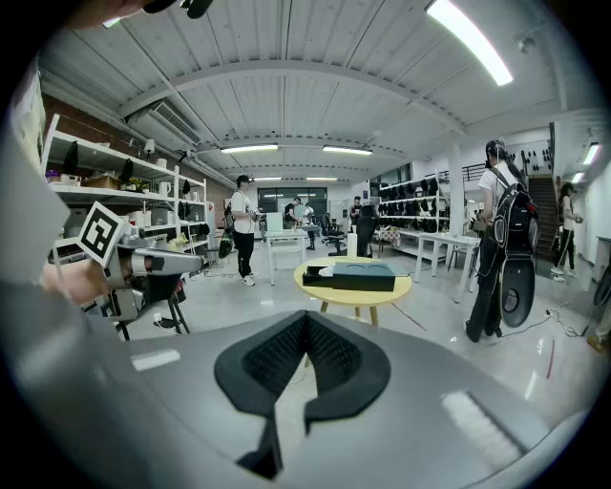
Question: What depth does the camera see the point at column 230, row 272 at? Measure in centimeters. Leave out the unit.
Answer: 257.8

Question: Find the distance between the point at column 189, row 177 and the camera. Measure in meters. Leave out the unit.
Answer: 2.989

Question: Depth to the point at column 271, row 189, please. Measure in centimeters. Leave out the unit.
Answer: 485.9

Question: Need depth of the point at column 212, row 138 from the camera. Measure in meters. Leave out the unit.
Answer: 2.465

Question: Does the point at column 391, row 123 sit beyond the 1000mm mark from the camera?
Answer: yes

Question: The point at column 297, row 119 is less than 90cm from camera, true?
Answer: no

